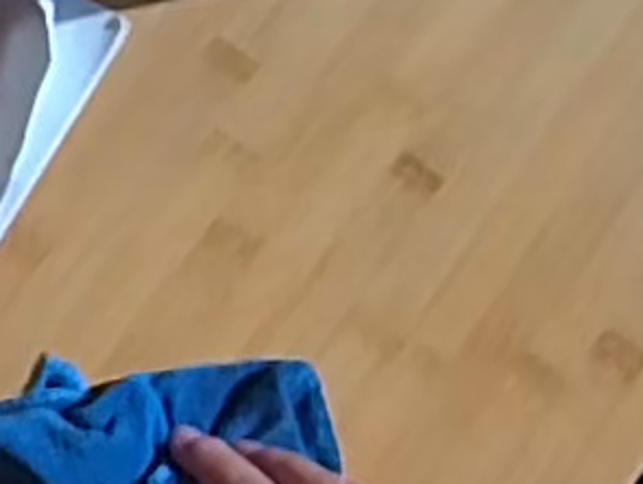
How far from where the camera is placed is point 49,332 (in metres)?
0.554

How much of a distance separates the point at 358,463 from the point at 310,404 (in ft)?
0.101

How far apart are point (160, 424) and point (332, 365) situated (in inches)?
2.99

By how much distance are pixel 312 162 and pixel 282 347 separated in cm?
7.6

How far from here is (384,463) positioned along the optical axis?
22.18 inches

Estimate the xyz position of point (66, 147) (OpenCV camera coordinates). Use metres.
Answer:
(-0.100, -0.037, 0.565)

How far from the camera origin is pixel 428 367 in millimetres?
575

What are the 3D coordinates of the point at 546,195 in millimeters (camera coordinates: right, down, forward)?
(91, -19, 592)

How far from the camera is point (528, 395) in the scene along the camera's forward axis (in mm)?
580

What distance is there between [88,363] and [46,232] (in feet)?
0.176

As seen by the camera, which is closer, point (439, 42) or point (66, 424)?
point (66, 424)

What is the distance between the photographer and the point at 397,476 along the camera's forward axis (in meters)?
0.564

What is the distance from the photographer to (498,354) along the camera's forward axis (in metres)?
0.579

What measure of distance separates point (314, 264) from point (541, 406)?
4.22 inches

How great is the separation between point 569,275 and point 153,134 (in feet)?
0.579

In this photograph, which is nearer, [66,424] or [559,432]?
[66,424]

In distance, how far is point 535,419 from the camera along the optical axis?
579 millimetres

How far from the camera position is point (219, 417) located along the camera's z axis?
544 mm

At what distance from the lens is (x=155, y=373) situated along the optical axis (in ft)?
1.791

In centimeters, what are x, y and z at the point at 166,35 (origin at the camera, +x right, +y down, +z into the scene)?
(-6.2, -8.2, 57.7)
